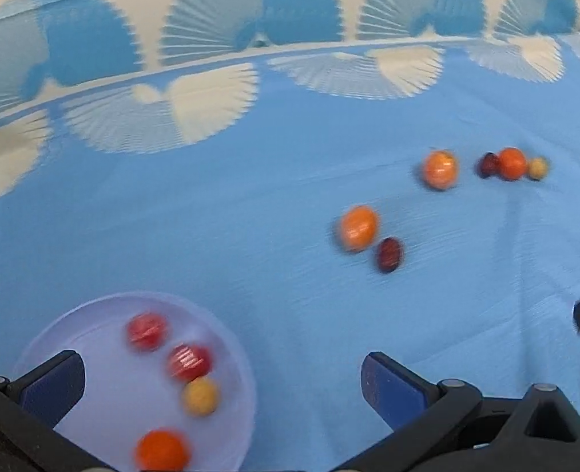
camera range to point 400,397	11.4 cm
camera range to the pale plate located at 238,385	29.4 cm
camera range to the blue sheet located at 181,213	42.7 cm
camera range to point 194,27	52.9 cm
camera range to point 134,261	38.9 cm
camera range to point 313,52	60.3 cm
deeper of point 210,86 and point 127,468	point 210,86
